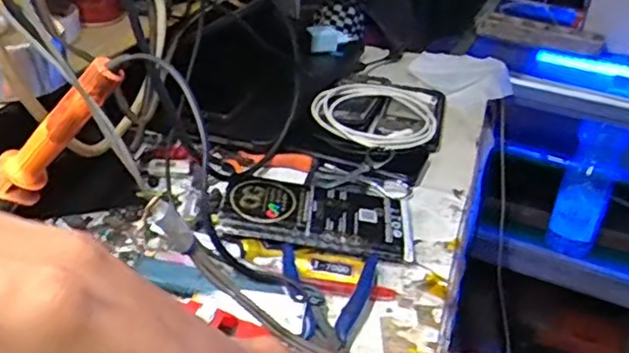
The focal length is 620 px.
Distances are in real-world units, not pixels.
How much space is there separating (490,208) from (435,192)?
0.702 m

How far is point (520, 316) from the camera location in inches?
54.01

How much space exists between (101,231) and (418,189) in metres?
0.303

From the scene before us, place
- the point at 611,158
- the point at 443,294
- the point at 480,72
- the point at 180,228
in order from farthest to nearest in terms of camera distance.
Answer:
the point at 611,158 → the point at 480,72 → the point at 443,294 → the point at 180,228

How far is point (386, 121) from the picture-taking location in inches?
28.50

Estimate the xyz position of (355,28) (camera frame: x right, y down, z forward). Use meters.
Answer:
(0.093, -0.339, 1.412)

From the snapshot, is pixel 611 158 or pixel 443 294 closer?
pixel 443 294

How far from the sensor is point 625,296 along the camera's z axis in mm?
1091

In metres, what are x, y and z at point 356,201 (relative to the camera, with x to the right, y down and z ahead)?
(0.038, 0.023, 0.558)

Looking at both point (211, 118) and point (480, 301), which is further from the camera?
point (480, 301)

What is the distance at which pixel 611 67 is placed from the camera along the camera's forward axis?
1075 mm

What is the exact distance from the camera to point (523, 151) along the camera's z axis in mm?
1175

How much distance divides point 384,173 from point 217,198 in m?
0.171

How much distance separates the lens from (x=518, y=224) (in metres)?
1.262

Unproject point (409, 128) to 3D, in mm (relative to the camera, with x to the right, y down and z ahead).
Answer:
(107, -54, 700)

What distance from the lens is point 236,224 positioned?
51.4cm

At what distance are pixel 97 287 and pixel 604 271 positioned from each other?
1102mm

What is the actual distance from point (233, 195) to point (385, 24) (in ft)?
3.353

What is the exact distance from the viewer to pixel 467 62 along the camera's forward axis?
89.5cm

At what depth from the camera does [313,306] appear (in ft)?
1.502

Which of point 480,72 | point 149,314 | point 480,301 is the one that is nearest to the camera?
point 149,314

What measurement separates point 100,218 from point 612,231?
99.1 centimetres
